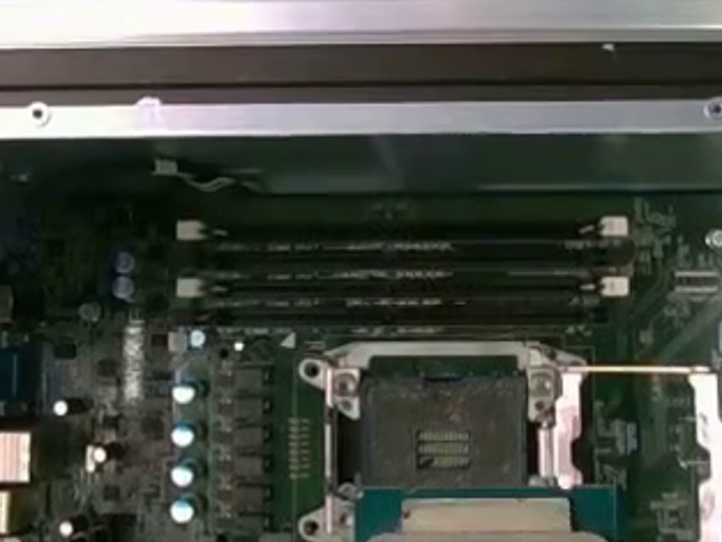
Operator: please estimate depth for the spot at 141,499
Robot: 33.7 centimetres
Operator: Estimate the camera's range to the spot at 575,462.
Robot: 32.2 centimetres
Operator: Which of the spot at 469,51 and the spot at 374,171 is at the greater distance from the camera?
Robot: The spot at 374,171
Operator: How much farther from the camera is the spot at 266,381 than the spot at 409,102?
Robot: 14.8 centimetres
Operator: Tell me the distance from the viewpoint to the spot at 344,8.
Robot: 35.7 centimetres
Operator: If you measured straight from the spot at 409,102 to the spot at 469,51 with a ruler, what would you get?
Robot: 1.6 centimetres
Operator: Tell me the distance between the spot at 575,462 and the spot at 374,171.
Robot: 12.5 centimetres
